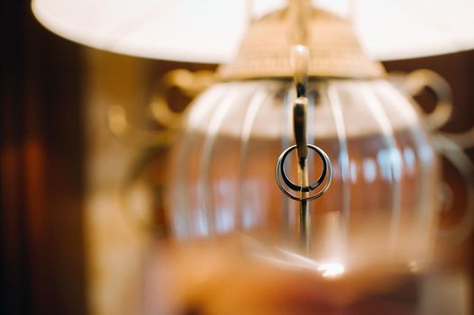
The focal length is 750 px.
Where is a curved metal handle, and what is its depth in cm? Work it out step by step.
Position in the image: (159, 109)
Endpoints: (122, 139), (211, 71)
Span in pixels = √((211 - 122)² + (139 - 71)²) = 112 px
Physical span ≈ 5.5 cm
Depth = focal length · physical span / span in pixels = 750 · 5.5 / 112 = 36.8 cm
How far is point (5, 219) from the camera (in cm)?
39.5
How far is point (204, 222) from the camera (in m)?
0.295
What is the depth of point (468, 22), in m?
0.301
